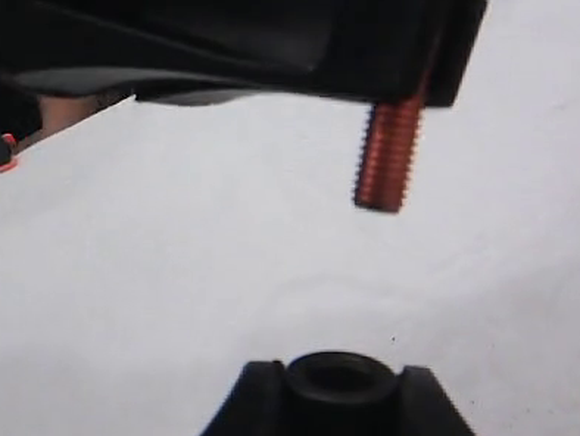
[request] Which is farther from the spot the photo was taken from, the spot at pixel (336, 19) or the spot at pixel (487, 242)?
A. the spot at pixel (487, 242)
B. the spot at pixel (336, 19)
[reply] A. the spot at pixel (487, 242)
[request] In this picture, how far from the camera is the spot at pixel (567, 92)?
A. 45.3 centimetres
B. 79.8 centimetres
C. 140.3 centimetres
[reply] A. 45.3 centimetres
[request] Camera distance of the spot at pixel (253, 282)?
A. 41.2 centimetres
B. 77.4 centimetres
[reply] A. 41.2 centimetres
[request] Depth of the spot at pixel (412, 178) from the viewer?
A. 43.7 centimetres
B. 70.9 centimetres
C. 186.5 centimetres
D. 115.0 centimetres
[reply] A. 43.7 centimetres
[request] Given the spot at pixel (172, 422) and the spot at pixel (277, 259), return the one farther from the camera.
A. the spot at pixel (277, 259)
B. the spot at pixel (172, 422)
[reply] A. the spot at pixel (277, 259)
[request] Next, the distance between the spot at pixel (172, 422) and the spot at pixel (253, 282).
A. 9.3 centimetres
B. 6.6 centimetres
[reply] A. 9.3 centimetres
